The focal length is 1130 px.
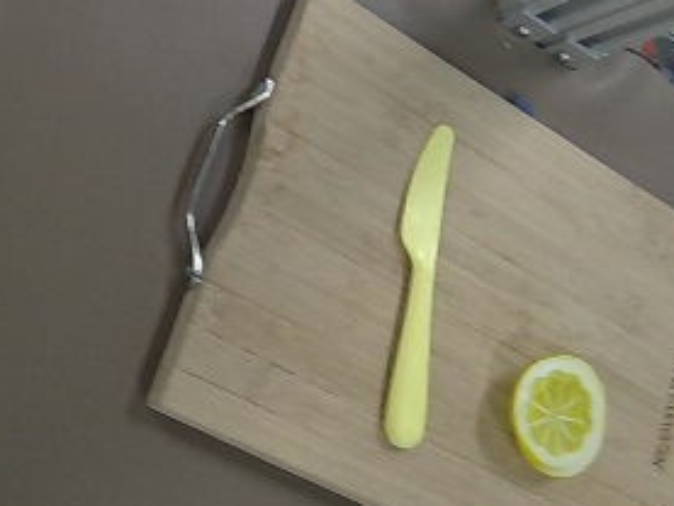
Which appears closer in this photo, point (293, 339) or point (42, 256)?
point (42, 256)

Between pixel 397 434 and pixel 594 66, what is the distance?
27.3 centimetres

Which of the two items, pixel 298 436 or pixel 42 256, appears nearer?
pixel 42 256

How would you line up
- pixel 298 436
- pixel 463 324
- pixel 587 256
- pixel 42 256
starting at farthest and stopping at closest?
pixel 587 256 → pixel 463 324 → pixel 298 436 → pixel 42 256

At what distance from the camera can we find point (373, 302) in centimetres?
59.0

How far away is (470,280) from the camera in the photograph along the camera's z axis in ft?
2.051

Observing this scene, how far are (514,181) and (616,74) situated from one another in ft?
0.406

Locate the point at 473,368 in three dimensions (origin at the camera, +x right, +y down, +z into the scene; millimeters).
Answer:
(72, 62, 620)

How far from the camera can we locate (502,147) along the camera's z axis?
0.649 meters

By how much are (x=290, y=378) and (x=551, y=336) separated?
0.169 meters

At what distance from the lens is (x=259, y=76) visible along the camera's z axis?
1.923 feet

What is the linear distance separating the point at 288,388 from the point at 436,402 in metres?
0.089

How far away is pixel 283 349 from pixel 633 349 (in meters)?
0.235

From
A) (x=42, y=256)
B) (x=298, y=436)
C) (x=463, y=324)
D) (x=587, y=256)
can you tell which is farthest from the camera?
(x=587, y=256)

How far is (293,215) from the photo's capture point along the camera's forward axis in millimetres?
570

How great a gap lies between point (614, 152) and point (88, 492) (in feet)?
1.265

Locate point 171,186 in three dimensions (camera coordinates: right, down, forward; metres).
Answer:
(-0.081, -0.033, 0.553)

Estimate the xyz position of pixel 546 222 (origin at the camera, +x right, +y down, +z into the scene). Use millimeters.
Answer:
(117, -17, 659)

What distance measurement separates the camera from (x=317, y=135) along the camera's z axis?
58.3 cm

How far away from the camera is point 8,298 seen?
50.3cm

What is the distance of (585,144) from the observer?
70.0cm

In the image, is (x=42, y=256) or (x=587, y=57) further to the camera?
(x=587, y=57)

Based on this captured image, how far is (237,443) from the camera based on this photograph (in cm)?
54.3
